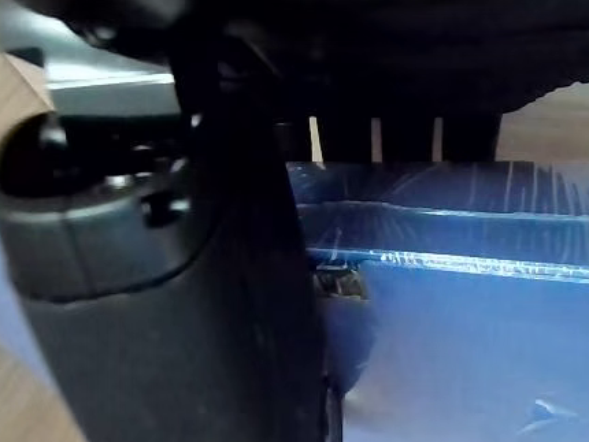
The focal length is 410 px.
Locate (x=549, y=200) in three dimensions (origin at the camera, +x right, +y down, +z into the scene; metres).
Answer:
(0.047, -0.004, 0.072)

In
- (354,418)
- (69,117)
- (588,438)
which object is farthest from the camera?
(354,418)

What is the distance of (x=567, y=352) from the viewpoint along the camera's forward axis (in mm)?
69

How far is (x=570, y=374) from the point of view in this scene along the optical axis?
0.238ft

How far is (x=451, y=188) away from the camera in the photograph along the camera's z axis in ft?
0.264

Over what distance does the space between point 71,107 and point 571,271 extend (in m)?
0.074

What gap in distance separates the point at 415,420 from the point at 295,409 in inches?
1.80

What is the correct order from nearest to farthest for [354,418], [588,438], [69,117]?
[69,117] < [588,438] < [354,418]

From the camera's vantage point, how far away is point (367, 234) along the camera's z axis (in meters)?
0.076

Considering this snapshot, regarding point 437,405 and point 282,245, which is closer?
point 282,245

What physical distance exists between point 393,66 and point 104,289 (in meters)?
0.048

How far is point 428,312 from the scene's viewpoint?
0.075 metres

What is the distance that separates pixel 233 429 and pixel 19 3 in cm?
6.1

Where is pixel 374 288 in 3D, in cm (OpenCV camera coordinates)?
(1.5, 1.2, 7.6)

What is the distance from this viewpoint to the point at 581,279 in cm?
6.0

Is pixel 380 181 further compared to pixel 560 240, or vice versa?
pixel 380 181

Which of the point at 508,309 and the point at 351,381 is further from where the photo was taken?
the point at 351,381

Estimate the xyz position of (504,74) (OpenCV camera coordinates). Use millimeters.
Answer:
(32, -22, 60)

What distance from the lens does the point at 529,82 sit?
0.061 metres

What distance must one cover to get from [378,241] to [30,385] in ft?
0.991

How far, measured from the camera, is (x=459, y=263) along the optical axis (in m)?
0.067

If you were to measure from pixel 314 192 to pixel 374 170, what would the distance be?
0.047 ft

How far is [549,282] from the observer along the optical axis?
62mm
